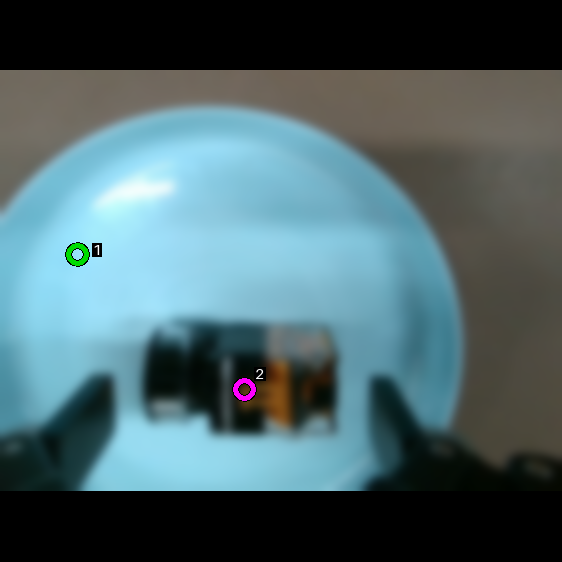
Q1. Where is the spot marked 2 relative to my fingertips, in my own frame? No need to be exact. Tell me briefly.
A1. 0 centimetres right, 1 centimetre up and 2 centimetres back from the fingertips.

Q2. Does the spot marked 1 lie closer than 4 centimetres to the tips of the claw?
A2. No

